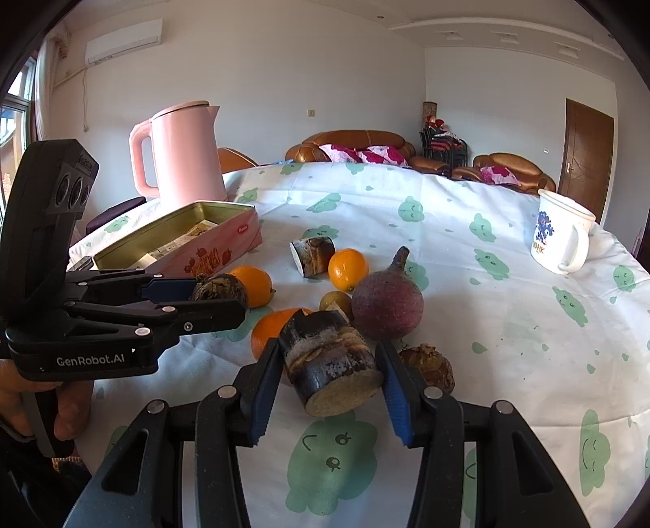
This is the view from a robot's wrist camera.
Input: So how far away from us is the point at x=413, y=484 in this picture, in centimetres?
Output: It's 8.7 cm away.
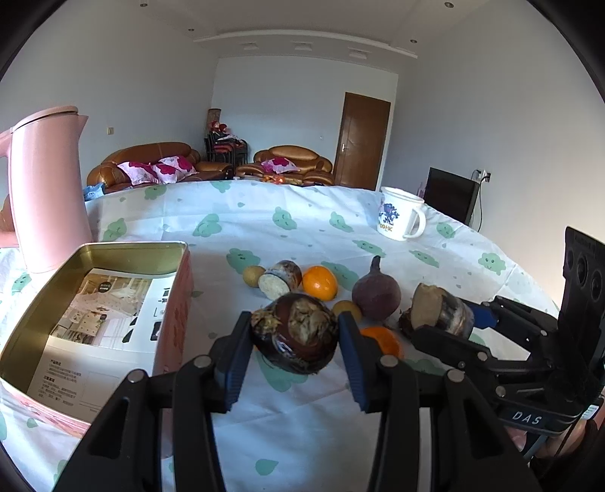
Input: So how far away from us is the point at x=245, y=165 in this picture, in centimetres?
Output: It's 342.8 cm away.
